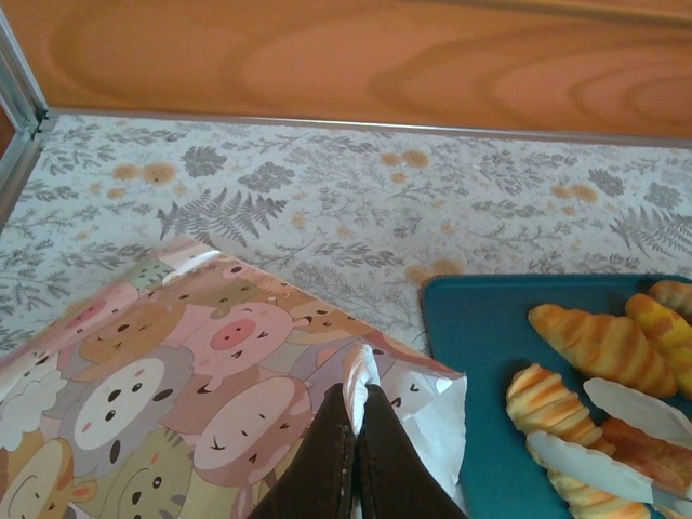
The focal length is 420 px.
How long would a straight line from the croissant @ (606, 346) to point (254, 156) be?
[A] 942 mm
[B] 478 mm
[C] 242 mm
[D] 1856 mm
B
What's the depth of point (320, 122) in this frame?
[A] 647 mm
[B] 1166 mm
A
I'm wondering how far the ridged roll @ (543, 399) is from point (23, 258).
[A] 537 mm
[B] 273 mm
A
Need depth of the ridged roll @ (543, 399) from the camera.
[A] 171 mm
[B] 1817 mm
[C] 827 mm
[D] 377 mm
D
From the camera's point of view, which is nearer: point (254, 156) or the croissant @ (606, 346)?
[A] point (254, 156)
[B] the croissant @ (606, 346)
B
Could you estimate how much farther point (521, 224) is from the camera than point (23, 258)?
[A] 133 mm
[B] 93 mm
A
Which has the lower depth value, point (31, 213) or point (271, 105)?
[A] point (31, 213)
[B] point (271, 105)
A
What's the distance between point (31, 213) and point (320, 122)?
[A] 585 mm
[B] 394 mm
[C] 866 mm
B
